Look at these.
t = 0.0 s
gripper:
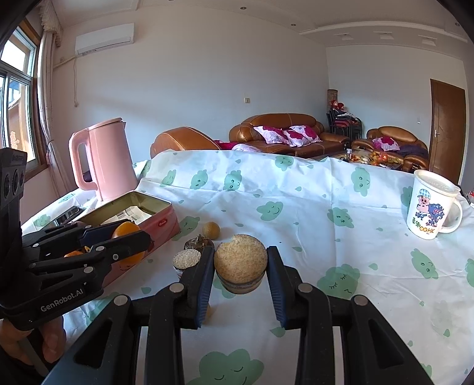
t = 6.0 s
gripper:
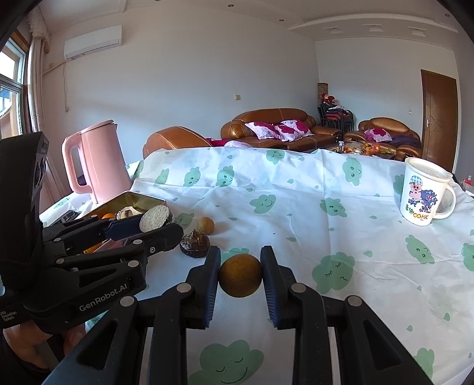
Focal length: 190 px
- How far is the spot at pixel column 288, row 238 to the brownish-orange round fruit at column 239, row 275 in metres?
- 0.16 metres
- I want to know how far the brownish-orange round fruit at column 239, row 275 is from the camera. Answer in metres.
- 0.10 metres
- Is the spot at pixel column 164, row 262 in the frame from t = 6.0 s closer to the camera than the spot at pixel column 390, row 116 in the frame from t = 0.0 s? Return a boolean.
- true
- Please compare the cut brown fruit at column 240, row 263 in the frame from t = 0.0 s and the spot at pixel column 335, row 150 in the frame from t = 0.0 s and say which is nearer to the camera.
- the cut brown fruit at column 240, row 263 in the frame from t = 0.0 s
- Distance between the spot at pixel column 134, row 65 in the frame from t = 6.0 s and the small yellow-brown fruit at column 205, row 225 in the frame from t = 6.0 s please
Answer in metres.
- 2.65 metres
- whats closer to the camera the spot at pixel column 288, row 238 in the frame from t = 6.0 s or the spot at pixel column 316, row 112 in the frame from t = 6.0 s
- the spot at pixel column 288, row 238 in the frame from t = 6.0 s
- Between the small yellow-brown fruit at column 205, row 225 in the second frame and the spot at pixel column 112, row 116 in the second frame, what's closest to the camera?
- the small yellow-brown fruit at column 205, row 225 in the second frame
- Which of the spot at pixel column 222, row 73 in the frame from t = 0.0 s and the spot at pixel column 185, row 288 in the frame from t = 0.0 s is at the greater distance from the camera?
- the spot at pixel column 222, row 73 in the frame from t = 0.0 s
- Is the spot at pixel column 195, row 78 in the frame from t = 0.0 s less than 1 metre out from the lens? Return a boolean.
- false
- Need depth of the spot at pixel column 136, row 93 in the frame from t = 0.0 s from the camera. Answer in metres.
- 1.95 metres
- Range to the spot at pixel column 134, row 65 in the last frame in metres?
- 1.79 metres
